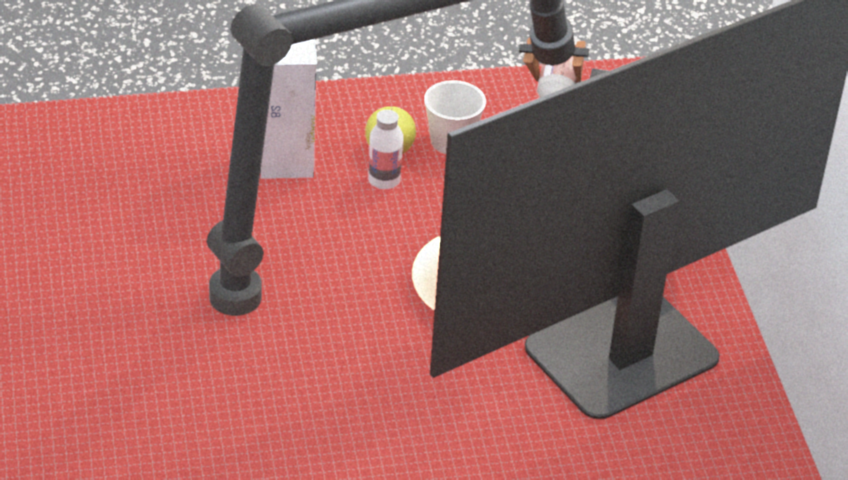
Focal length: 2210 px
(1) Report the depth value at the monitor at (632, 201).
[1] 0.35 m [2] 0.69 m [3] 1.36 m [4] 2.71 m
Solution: [4] 2.71 m
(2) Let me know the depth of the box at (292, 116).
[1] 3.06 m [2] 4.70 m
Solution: [1] 3.06 m
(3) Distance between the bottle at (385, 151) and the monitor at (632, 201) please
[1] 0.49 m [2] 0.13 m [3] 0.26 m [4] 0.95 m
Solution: [1] 0.49 m
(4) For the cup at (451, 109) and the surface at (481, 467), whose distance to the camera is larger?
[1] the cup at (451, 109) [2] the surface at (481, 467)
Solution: [1] the cup at (451, 109)
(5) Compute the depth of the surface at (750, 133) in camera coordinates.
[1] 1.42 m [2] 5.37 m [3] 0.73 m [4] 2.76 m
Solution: [4] 2.76 m
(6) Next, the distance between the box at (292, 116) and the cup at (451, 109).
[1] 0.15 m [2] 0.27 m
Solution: [2] 0.27 m
